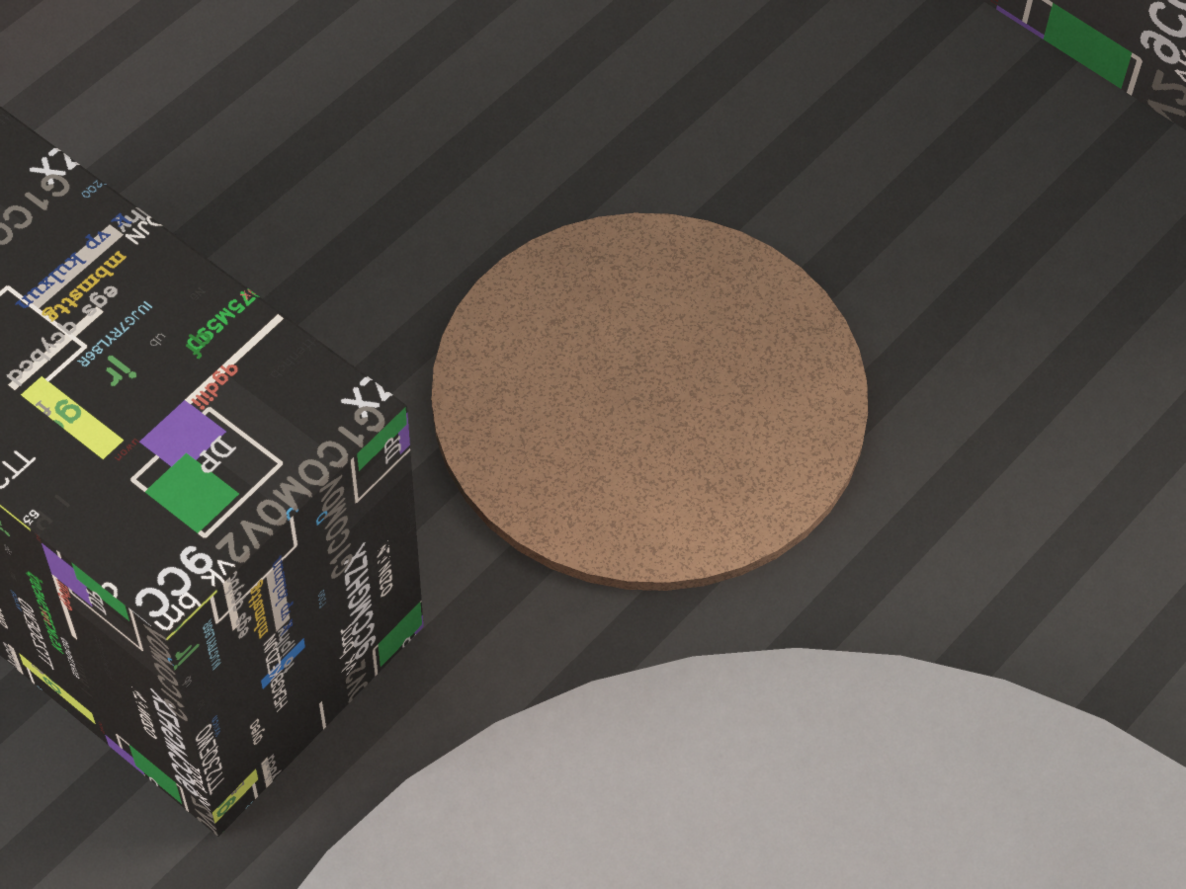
- Checking: how far is point (646,654) from my camera right now?
- 58.5 centimetres.
- Checking: how far is the coaster at (649,401) from my camera right now?
- 61.5 centimetres.
- Checking: how far is point (944,303) from my camera right now?
- 63.6 centimetres.
- Checking: how far is point (626,547) from my camera right now?
- 59.4 centimetres.
- Checking: how far is point (498,496) from my camera right now?
- 60.1 centimetres.
